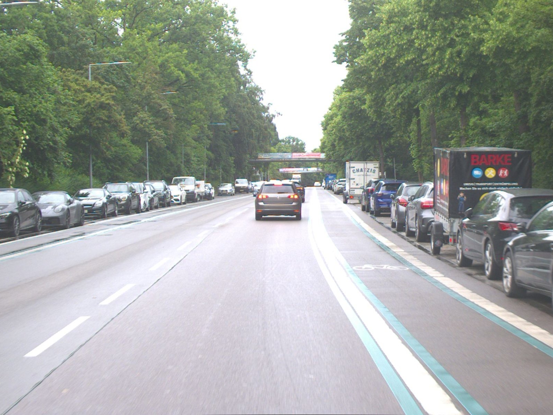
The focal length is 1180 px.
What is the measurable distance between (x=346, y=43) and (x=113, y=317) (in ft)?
145

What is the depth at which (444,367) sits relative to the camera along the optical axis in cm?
994

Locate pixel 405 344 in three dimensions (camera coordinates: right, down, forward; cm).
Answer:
(123, 129, 1121)

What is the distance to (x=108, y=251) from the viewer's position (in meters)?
26.2

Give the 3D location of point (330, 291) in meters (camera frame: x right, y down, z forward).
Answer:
(0.78, 1.20, 17.07)

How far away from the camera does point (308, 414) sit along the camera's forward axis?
7.90 meters

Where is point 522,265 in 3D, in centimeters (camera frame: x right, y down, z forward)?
(324, 76, 1555)

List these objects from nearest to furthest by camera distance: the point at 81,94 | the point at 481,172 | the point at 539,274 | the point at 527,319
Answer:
1. the point at 527,319
2. the point at 539,274
3. the point at 481,172
4. the point at 81,94

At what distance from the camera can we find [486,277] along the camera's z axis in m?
19.1

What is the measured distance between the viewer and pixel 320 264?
71.7ft

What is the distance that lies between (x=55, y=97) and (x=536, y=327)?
3720 centimetres

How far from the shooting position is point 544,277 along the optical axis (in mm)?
14574

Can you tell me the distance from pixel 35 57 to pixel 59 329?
36497mm

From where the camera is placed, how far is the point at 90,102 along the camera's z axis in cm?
6360

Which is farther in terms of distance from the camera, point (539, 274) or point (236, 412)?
point (539, 274)

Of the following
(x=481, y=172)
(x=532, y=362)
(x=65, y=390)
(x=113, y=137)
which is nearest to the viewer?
(x=65, y=390)

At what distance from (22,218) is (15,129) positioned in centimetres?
1011

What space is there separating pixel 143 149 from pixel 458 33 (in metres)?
31.9

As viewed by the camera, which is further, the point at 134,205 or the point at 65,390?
the point at 134,205

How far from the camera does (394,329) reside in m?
12.5

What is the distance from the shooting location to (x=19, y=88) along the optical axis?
46564mm

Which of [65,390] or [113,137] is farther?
[113,137]

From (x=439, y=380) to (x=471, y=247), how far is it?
1232 centimetres
